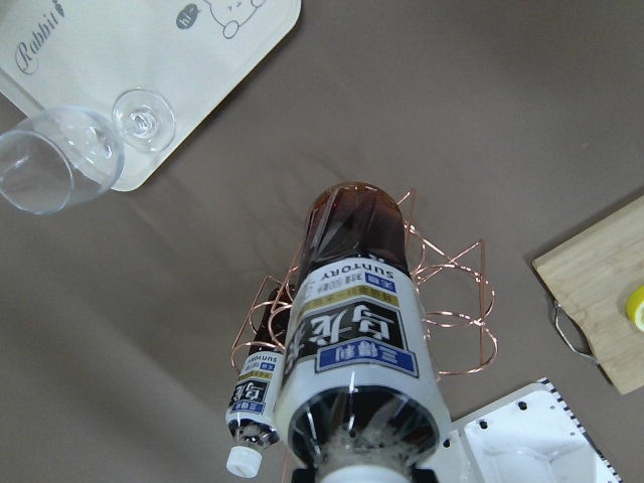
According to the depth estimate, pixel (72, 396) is 69.8 centimetres from the camera.
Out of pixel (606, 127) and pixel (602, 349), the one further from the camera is pixel (602, 349).
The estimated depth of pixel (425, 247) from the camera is 55.8 centimetres.
